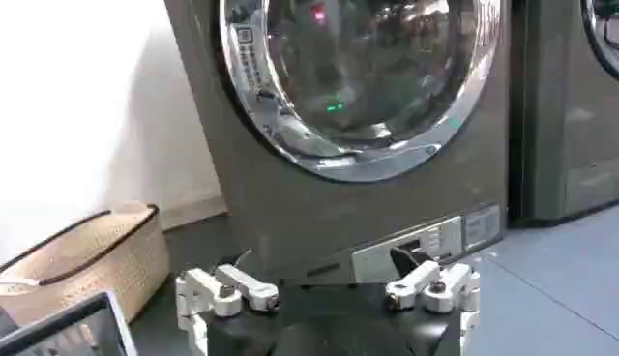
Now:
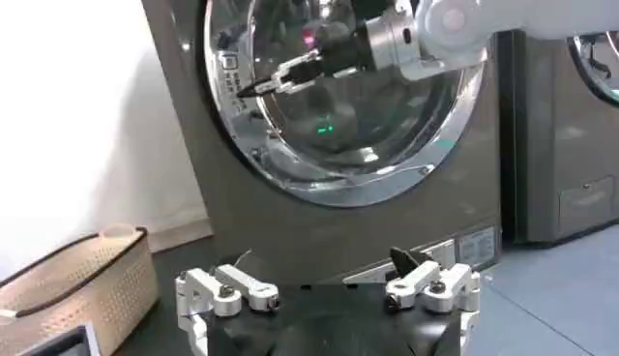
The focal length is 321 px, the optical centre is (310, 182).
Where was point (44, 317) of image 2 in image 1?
[65, 286]
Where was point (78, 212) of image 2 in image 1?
[89, 190]
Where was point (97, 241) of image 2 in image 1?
[109, 218]
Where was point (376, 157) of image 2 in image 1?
[388, 132]
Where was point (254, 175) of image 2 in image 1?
[268, 150]
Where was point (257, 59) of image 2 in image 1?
[270, 35]
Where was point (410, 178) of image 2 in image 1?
[418, 156]
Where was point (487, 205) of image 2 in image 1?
[494, 184]
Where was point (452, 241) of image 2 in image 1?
[458, 218]
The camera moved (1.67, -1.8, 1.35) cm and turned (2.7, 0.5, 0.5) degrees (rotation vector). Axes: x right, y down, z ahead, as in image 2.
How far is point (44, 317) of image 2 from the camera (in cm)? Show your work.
Match in image 1: (65, 286)
Lens distortion: small
Without the rotation = (65, 286) rotated by (-2.7, -0.5, -0.5) degrees = (57, 306)
Parallax in x = 57 - 44 = 13 px
Pixels from centre = 57 - 310 = -253 px
Depth = (focal length * move right - pixels from centre * move ahead) / parallax = (321 * 1.67 - (-253) * 1.35) / 13 = (536.07 - (-341.55)) / 13 = 877.62 / 13 = 67.5 cm
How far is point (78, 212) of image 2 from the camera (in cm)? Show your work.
Match in image 1: (89, 190)
Lens distortion: small
Without the rotation = (89, 190) rotated by (-2.7, -0.5, -0.5) degrees = (84, 207)
Parallax in x = 84 - 78 = 6 px, too small to triangulate
Estimated depth ≈ 125.0 cm
